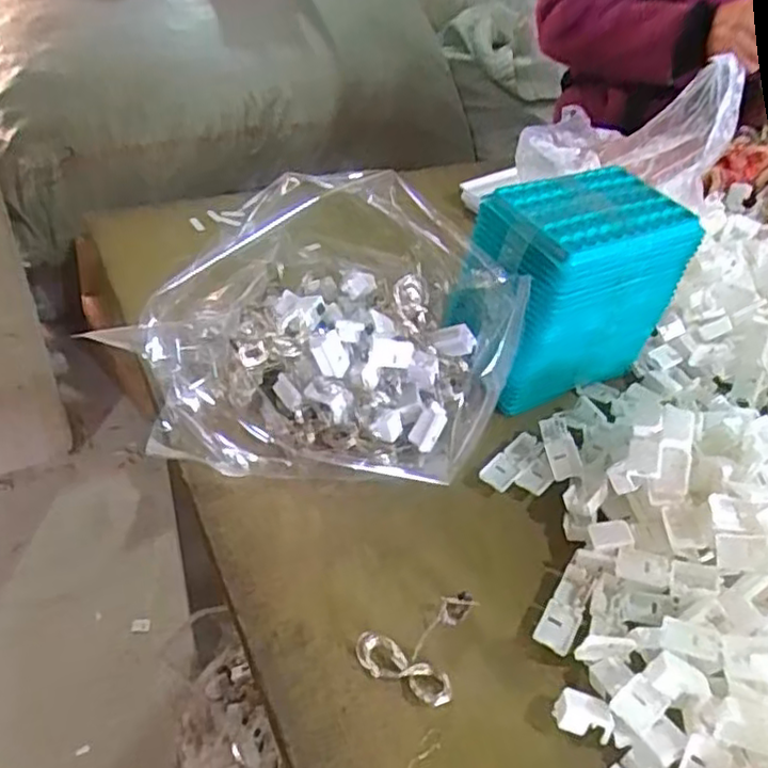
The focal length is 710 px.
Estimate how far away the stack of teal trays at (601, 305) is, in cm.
51.0
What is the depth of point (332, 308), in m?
0.40
